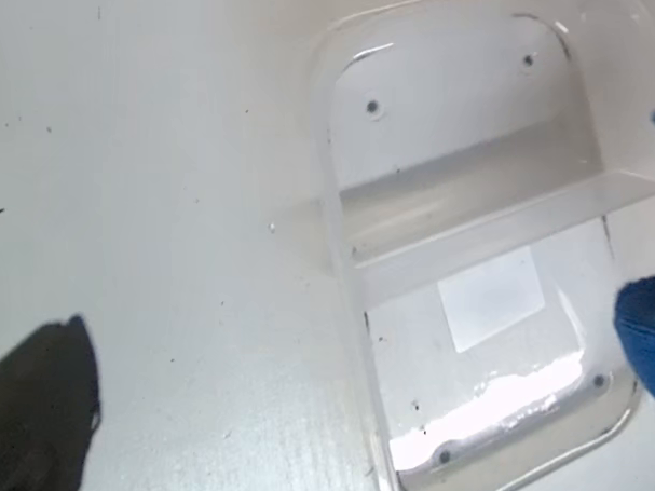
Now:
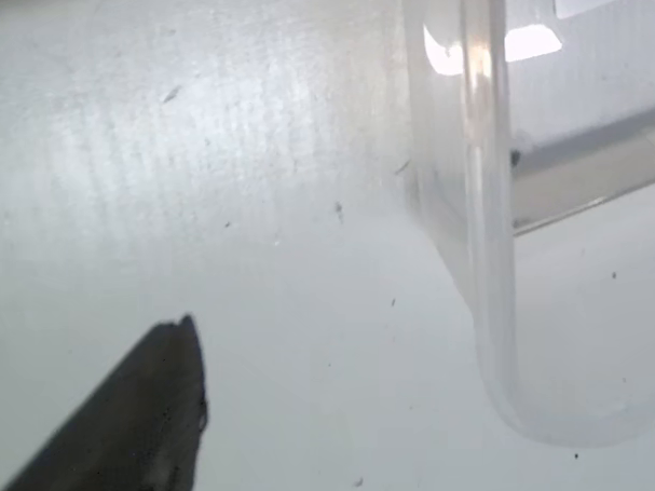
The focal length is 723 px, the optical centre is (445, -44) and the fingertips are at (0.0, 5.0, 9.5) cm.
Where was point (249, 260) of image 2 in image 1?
out of view
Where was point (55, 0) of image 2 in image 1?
[169, 381]
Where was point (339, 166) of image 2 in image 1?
[328, 471]
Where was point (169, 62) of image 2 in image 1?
[227, 411]
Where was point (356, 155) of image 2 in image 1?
[338, 462]
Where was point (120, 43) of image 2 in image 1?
[201, 403]
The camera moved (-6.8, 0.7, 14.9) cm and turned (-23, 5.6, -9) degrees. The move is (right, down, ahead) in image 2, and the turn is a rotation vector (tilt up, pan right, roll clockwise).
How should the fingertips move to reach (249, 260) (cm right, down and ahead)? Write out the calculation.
Match in image 1: out of view, so can't triangulate
Depth by eye ≈ 16.6 cm
Right of the camera ≈ -4.5 cm
Down from the camera ≈ 6.6 cm
Offset = (right, down, depth) − fingertips = (-4.5, 6.6, 16.6) − (0.0, 5.0, 9.5) = (-4.5, 1.6, 7.1) cm
Between the fingers? no
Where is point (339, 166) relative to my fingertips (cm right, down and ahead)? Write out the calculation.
Match in image 1: (328, 471)
Lens distortion: small
Without the rotation = (328, 471) rotated by (23, -5.6, 9) degrees = (231, 98)
Shift in x = 231 − 339 = -108 px
Pixels from centre = 231 − 445 = -214 px
Depth = (focal length × move right − pixels from centre × move ahead) / shift = (723 × (-6.8) − (-214) × 14.9) / (-108) = (-4916.4 − (-3188.6)) / (-108) = -1727.8 / (-108) = 16.0 cm
Right of the camera ≈ -2.4 cm
Down from the camera ≈ 4.4 cm
Offset = (right, down, depth) − fingertips = (-2.4, 4.4, 16.0) − (0.0, 5.0, 9.5) = (-2.4, -0.6, 6.5) cm
Between the fingers? no
